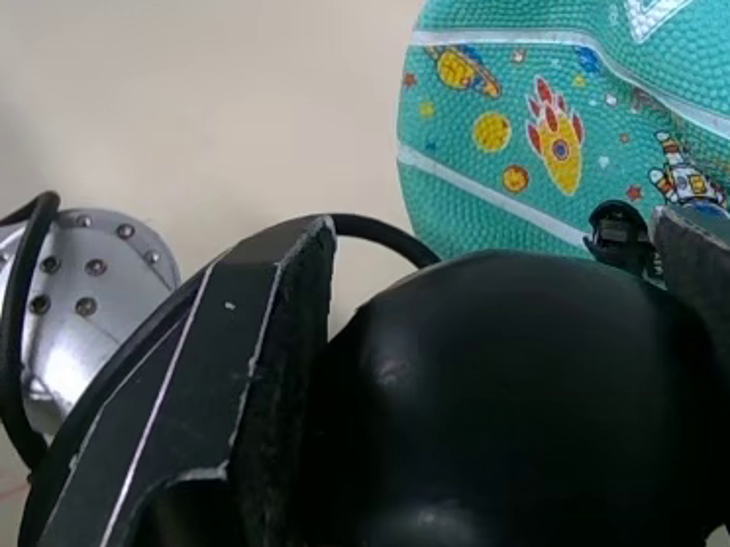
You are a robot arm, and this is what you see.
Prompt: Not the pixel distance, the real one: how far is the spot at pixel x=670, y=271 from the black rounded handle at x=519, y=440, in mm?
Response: That's roughly 34 mm.

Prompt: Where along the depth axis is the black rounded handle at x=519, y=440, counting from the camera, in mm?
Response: 70 mm or so.

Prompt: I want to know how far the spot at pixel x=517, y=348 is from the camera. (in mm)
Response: I'd estimate 75 mm.

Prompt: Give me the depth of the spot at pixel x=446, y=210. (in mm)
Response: I'd estimate 255 mm.

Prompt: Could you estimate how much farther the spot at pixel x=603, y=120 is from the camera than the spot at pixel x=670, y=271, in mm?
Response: Estimated 111 mm.

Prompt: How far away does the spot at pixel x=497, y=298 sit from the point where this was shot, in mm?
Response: Estimated at 80 mm.

